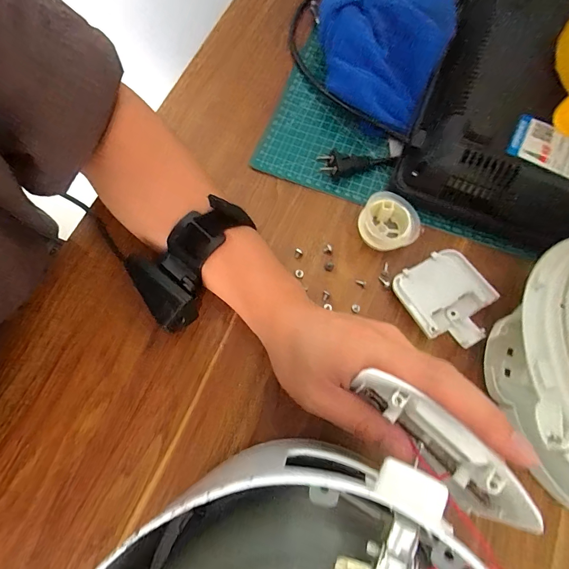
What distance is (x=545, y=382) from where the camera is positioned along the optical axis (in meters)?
0.22

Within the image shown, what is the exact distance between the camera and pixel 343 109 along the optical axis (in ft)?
1.19

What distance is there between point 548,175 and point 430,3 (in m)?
0.19

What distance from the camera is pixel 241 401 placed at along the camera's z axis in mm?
283

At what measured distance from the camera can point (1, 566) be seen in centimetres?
25.2

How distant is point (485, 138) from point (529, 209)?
0.245ft

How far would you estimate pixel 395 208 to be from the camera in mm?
317

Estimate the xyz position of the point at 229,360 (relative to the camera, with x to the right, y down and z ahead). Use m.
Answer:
(-0.046, 0.064, 0.296)

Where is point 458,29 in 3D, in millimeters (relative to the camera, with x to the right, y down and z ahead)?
(163, -238, 331)

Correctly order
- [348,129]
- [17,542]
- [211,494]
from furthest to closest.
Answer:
[348,129]
[17,542]
[211,494]

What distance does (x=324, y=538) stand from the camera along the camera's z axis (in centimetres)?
16.0

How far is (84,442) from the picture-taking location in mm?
279

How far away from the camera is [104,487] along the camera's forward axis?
0.27 metres

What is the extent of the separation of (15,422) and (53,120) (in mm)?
230

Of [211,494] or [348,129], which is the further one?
[348,129]

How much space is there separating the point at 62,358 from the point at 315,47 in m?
0.40

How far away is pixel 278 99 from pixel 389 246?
0.676 feet

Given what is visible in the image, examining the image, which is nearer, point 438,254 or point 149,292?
point 149,292

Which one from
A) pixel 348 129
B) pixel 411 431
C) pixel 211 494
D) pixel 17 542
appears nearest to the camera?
pixel 211 494

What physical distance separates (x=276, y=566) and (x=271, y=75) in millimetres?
421

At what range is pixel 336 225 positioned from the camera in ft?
1.10

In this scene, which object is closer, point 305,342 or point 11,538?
point 305,342

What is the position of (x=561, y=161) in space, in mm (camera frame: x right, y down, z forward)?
(225, -100, 288)
